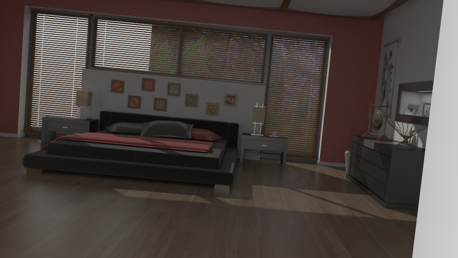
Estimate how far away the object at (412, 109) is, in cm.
580.9
